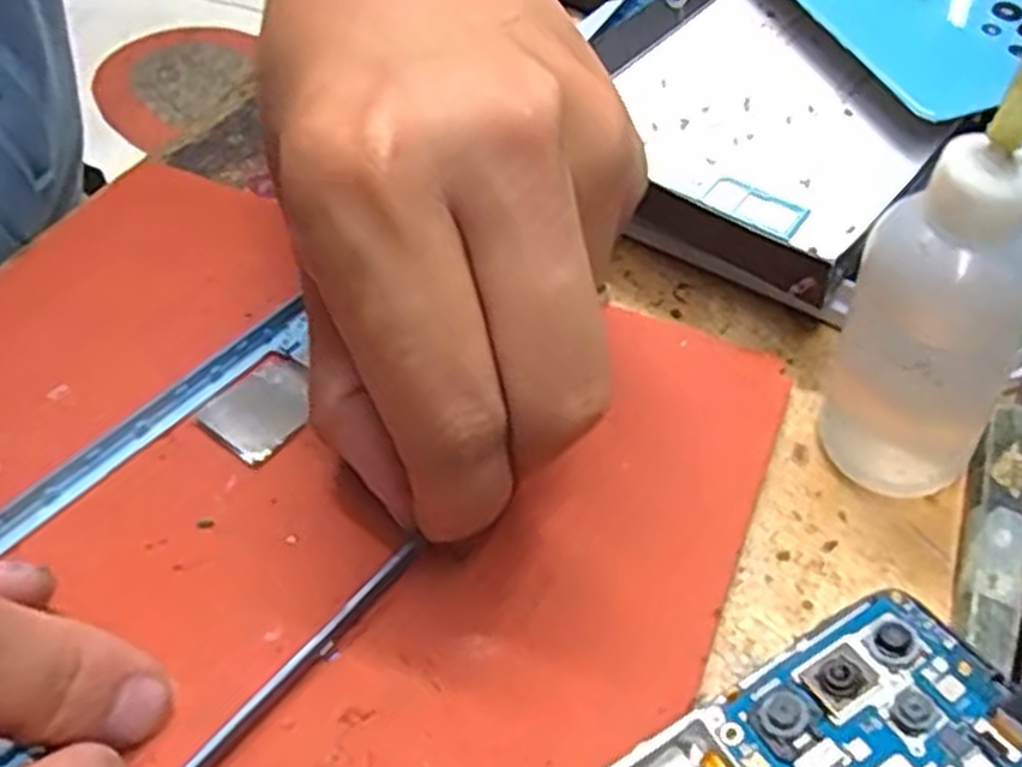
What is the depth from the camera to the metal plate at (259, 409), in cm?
22.4
